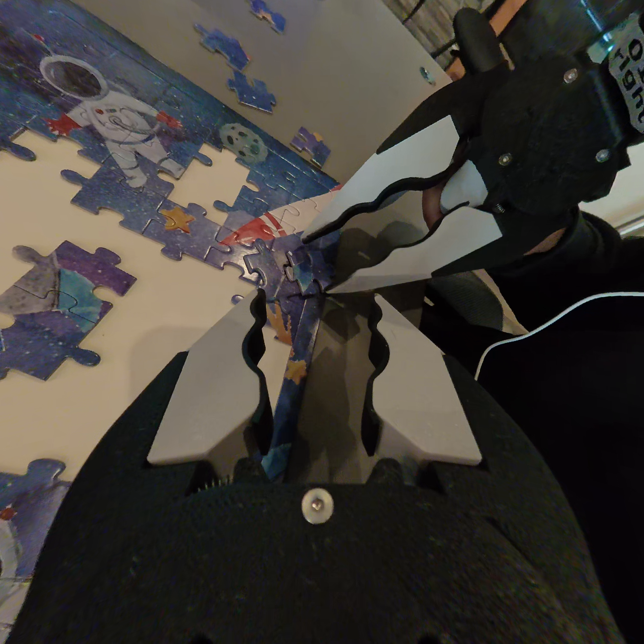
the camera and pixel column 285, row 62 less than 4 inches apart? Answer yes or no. no
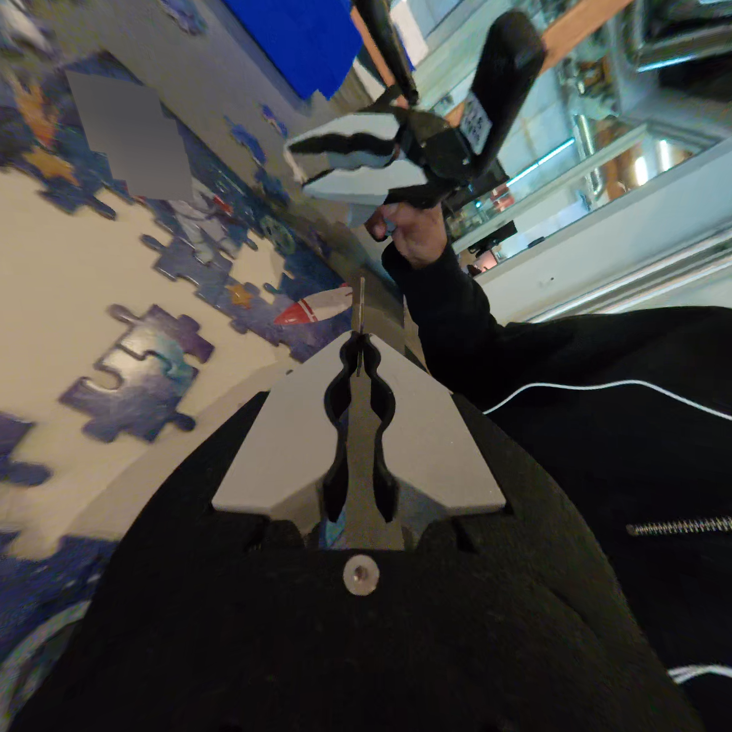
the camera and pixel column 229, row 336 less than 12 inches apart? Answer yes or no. yes
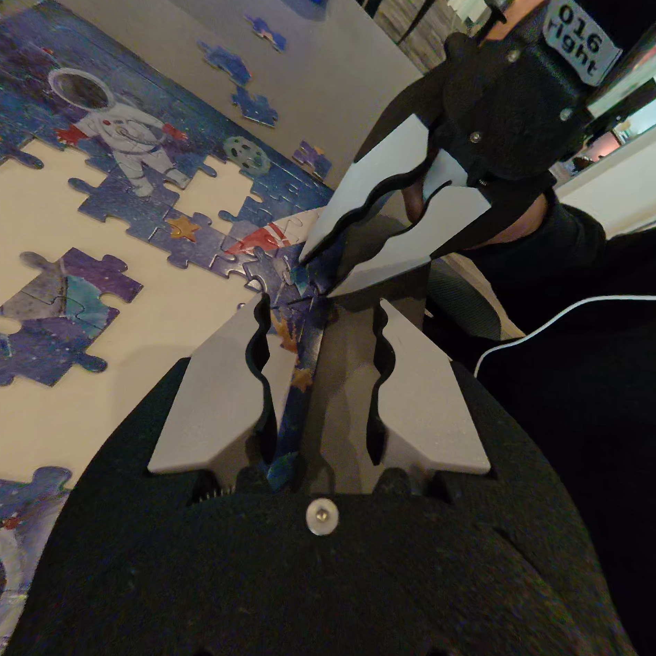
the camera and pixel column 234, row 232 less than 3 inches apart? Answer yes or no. no
